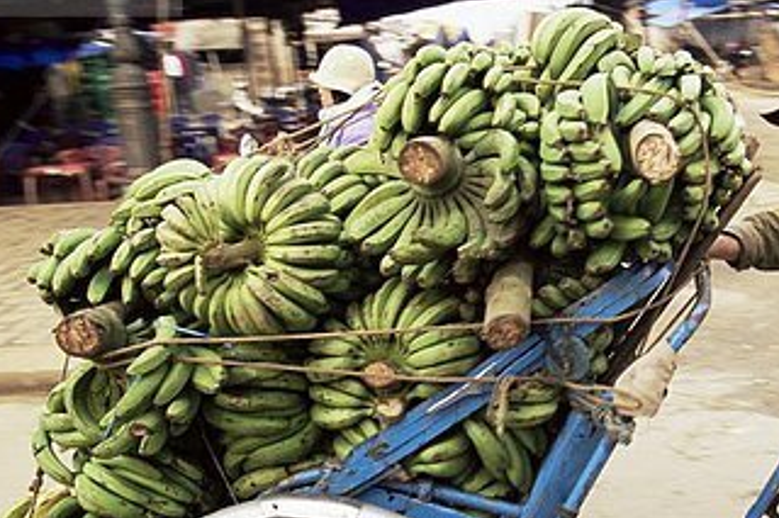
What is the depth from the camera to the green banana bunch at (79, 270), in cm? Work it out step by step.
Edge pixels: (28, 282), (123, 231)
Real size parallel to the image plane ≈ 21.6 cm
Size in the image = √((123 - 28)² + (282 - 231)²) = 108 px
Focal length ≈ 1070 px
Depth = focal length · real size / size in the image = 1070 · 21.6 / 108 = 214.0 cm
